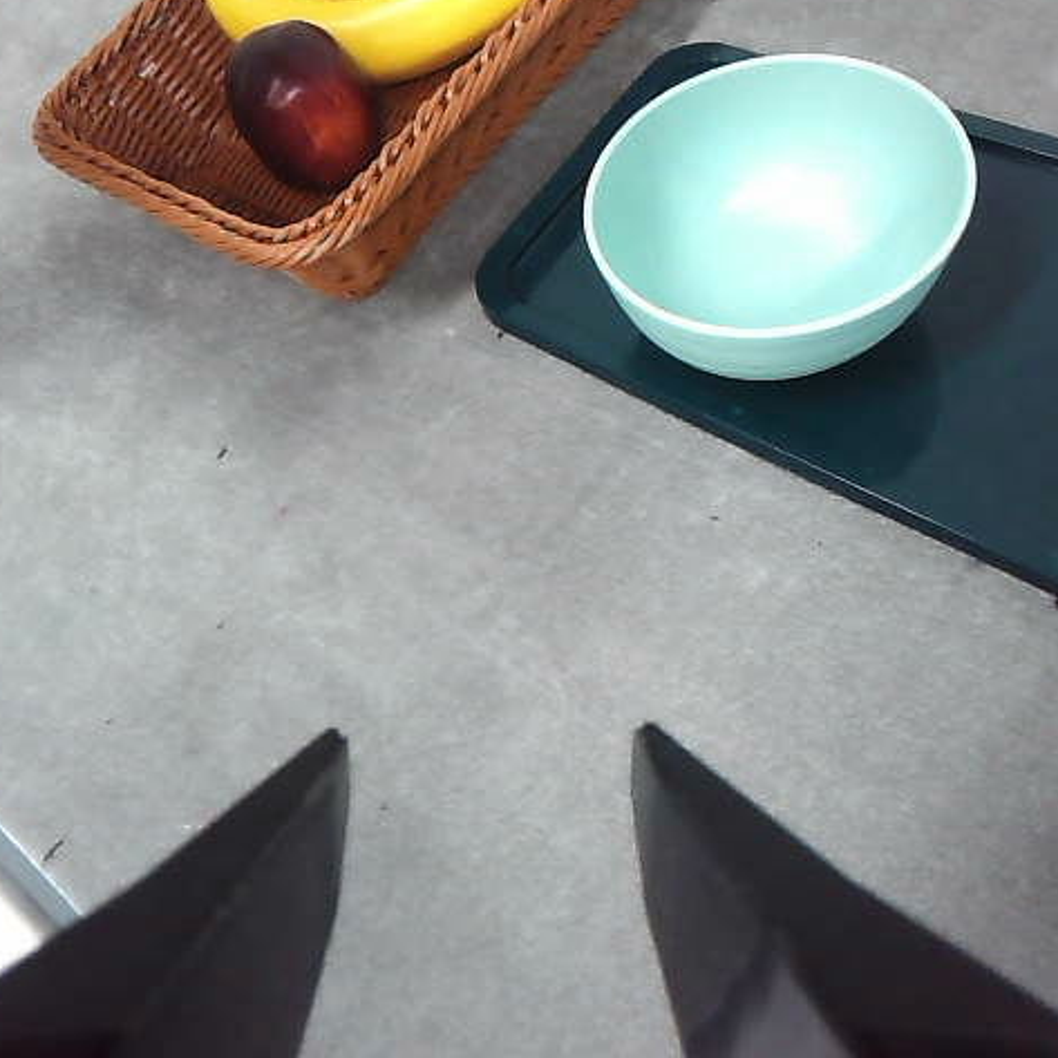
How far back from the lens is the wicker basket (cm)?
Approx. 48.0 cm
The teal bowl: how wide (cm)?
Approx. 11.8 cm
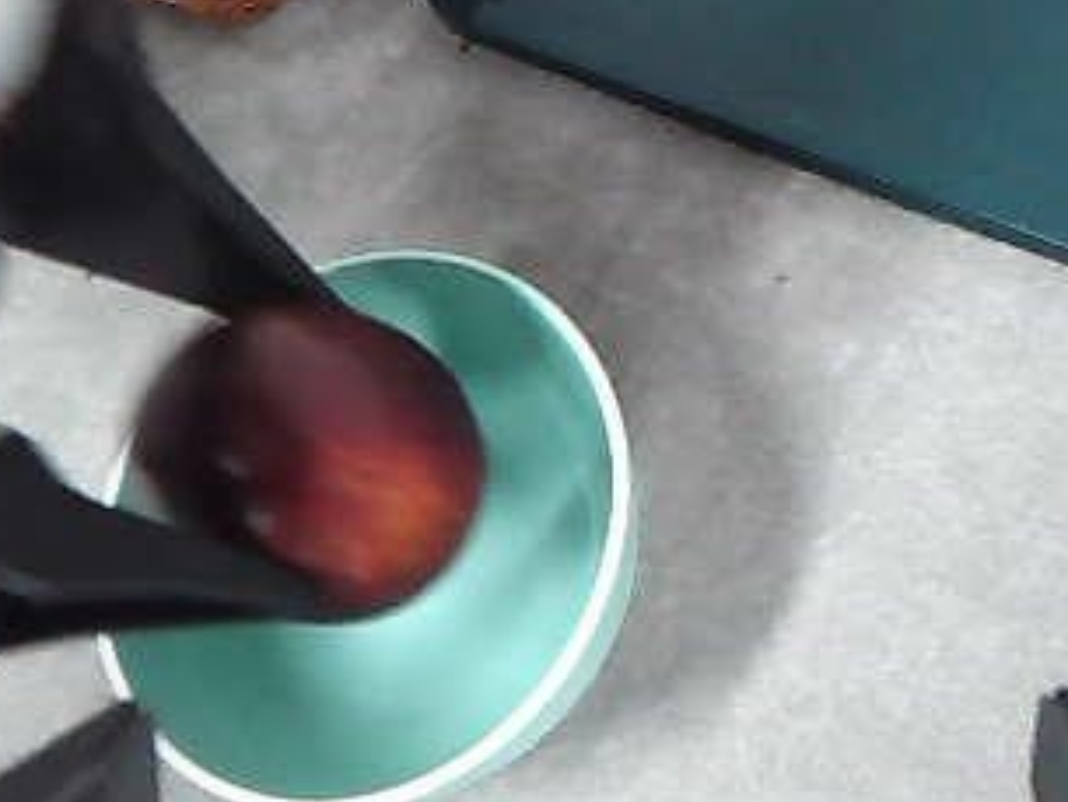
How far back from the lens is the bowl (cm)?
Approx. 35.2 cm
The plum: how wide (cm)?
Approx. 6.0 cm
